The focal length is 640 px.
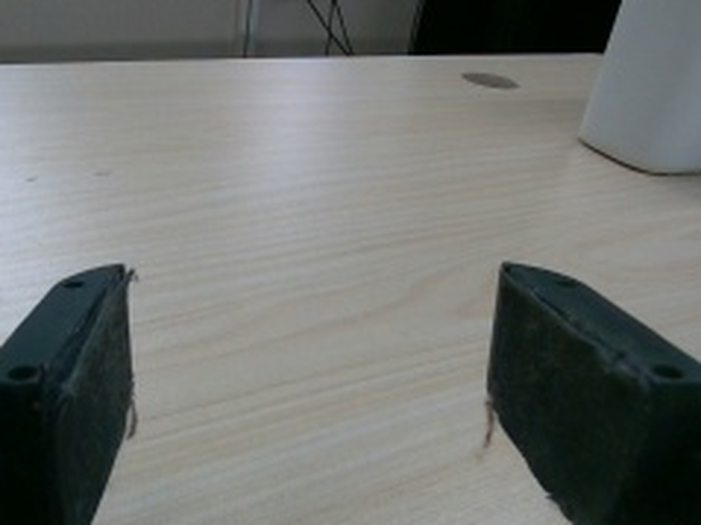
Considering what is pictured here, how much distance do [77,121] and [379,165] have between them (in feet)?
0.58

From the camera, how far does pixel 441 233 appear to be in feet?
1.02

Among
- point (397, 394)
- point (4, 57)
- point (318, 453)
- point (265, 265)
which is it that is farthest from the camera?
point (4, 57)

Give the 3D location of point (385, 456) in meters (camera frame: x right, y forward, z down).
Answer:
(0.009, 0.183, 0.055)

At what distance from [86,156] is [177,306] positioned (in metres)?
0.14

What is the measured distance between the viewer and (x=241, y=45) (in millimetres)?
1627

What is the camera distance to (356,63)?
1.947 ft

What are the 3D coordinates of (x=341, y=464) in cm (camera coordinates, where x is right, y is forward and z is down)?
(-0.3, 17.7, 5.6)

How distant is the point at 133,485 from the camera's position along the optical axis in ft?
0.51

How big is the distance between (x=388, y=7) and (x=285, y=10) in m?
0.32

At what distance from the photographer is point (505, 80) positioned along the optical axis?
62.5cm

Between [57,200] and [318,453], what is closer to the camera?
[318,453]

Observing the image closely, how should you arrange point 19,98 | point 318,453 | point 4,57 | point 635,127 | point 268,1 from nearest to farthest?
point 318,453, point 19,98, point 635,127, point 4,57, point 268,1

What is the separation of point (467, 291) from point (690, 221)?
0.609 feet

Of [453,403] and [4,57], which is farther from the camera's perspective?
[4,57]

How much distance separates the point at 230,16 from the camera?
1.57 meters

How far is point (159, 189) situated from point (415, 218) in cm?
12.5

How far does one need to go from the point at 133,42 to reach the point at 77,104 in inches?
47.97

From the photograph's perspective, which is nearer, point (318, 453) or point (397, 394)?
point (318, 453)

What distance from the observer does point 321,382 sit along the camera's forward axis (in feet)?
0.67

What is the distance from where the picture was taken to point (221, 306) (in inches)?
8.93

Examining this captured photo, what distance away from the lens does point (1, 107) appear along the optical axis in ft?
1.15

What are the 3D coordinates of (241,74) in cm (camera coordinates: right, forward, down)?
(-8.5, 48.9, -14.7)
